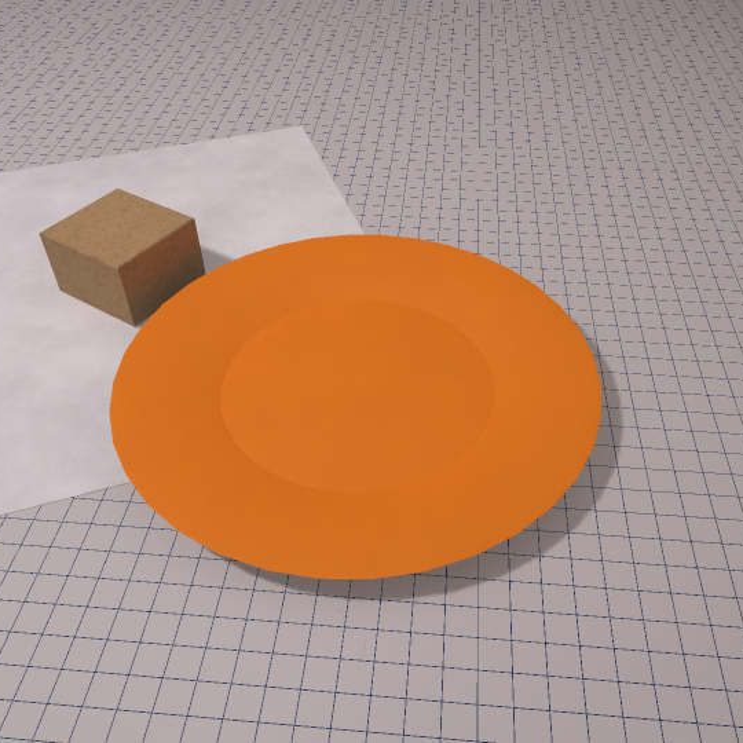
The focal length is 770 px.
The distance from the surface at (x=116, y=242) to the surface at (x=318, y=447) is 18.7 centimetres.
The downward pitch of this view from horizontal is 43 deg.
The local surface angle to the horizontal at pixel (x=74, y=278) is 90 deg.
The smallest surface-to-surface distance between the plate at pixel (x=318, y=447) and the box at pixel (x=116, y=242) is 1.4 centimetres.
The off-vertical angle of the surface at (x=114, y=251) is 90 deg.
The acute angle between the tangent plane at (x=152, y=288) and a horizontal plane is 90 deg.
